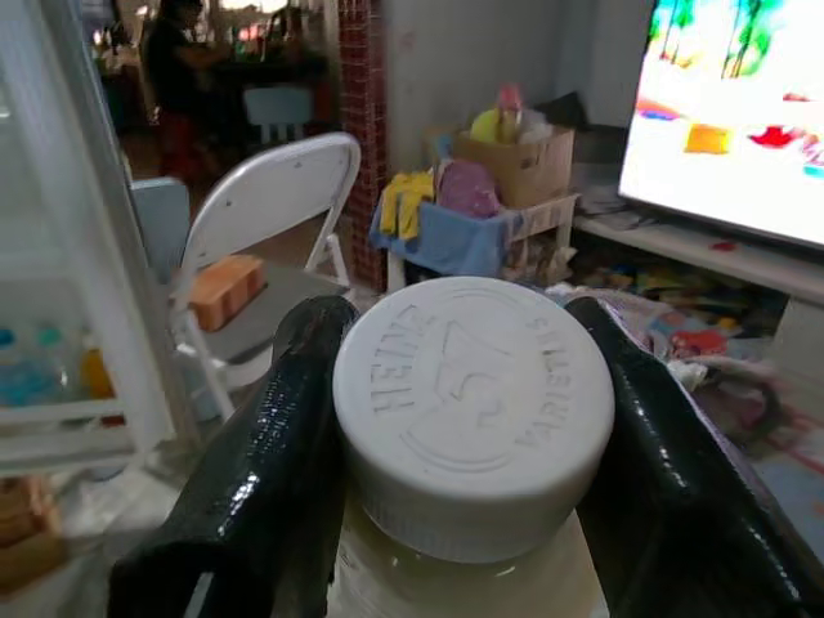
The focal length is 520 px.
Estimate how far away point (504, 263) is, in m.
1.467
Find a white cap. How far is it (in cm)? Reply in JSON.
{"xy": [473, 389], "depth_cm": 6.6}
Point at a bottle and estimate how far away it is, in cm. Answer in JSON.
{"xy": [23, 385], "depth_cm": 77.6}
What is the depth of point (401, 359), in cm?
7.0
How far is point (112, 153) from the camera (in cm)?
67.7
